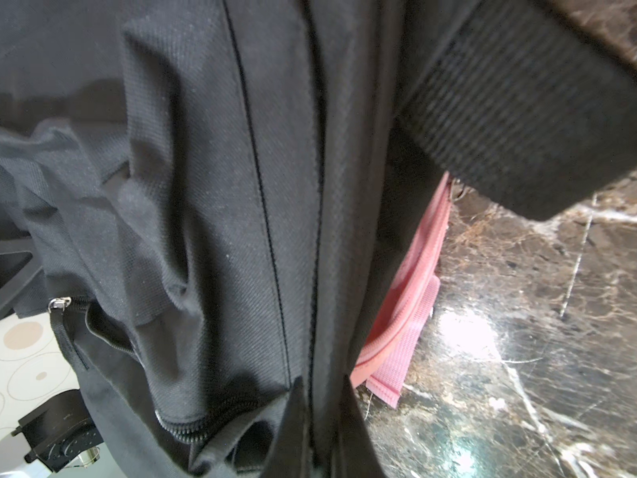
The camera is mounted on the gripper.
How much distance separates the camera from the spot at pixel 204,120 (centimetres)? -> 9.3
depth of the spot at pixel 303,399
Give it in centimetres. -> 7.8
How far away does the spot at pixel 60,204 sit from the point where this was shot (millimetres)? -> 173
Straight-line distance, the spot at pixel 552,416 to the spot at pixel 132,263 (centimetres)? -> 24.0
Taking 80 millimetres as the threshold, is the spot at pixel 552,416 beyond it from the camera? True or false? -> True.
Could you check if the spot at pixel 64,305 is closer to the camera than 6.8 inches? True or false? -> False.
